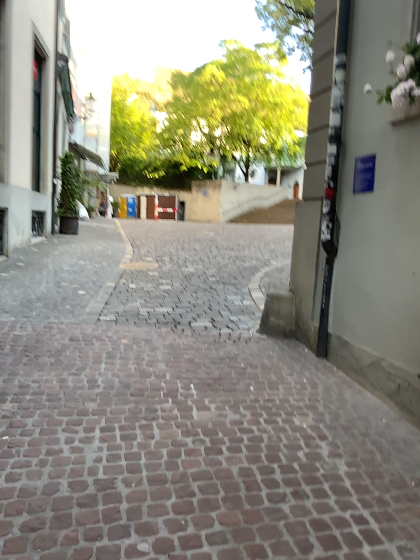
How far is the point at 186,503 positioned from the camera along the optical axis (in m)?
2.10

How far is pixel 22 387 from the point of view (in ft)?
10.6

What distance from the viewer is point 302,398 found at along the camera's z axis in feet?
10.7

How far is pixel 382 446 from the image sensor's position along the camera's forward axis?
2.70 metres

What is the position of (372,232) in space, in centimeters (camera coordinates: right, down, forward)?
(121, -31, 346)

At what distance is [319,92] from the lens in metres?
4.28

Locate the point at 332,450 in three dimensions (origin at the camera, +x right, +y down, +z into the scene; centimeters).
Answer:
(69, 99, 261)

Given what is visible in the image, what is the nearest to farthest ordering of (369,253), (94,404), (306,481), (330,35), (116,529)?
(116,529) < (306,481) < (94,404) < (369,253) < (330,35)

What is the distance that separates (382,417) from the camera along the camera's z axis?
305 centimetres

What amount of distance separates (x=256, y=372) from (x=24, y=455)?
1865 mm

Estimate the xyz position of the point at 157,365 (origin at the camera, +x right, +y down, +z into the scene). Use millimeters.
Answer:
(-417, 739, 3750)

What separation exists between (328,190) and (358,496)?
2605 mm

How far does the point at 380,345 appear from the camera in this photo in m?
3.34

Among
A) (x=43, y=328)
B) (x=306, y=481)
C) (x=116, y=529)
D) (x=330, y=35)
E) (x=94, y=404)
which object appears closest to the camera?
(x=116, y=529)

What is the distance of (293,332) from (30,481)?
2919mm

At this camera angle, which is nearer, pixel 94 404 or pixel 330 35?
pixel 94 404

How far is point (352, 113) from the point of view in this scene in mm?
3764

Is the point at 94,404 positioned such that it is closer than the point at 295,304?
Yes

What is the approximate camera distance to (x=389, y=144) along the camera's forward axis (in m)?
3.26

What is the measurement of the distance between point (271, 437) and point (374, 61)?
280 centimetres

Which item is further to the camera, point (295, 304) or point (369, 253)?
point (295, 304)

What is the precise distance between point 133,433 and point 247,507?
2.81 feet

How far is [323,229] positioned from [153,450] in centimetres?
244
